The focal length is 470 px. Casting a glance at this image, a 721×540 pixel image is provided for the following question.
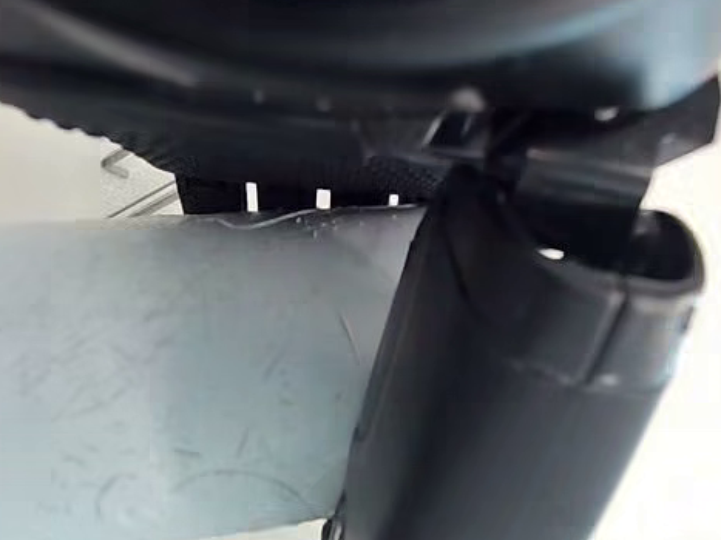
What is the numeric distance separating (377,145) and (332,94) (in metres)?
0.012

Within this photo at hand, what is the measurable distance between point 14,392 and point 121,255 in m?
0.031

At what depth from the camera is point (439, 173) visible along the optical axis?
0.252 ft

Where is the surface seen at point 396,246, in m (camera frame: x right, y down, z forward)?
(0.007, -0.005, 0.091)

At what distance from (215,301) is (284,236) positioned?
0.062 feet

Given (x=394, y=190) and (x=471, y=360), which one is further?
(x=394, y=190)

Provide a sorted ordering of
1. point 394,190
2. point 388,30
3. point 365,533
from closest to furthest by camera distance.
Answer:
point 388,30 < point 365,533 < point 394,190

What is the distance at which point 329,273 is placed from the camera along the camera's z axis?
0.300 feet

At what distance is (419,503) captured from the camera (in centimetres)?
6.4

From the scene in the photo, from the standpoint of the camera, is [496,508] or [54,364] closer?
[496,508]

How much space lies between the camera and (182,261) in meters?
0.090

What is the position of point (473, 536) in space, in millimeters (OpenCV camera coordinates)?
(15, 36, 61)

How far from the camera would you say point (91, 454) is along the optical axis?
8.3 centimetres

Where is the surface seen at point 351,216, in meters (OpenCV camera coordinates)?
(-0.002, -0.011, 0.098)

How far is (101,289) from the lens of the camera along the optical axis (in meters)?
0.087

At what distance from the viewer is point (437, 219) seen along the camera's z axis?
6.6 cm

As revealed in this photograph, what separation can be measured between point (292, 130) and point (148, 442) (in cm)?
6.0

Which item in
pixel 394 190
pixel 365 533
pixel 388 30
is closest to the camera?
pixel 388 30

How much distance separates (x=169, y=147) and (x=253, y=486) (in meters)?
0.058

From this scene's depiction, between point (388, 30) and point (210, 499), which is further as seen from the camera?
point (210, 499)

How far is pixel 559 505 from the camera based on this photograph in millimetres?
59

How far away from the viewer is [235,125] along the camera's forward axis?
0.062 m

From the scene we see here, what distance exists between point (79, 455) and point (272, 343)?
1.56 inches
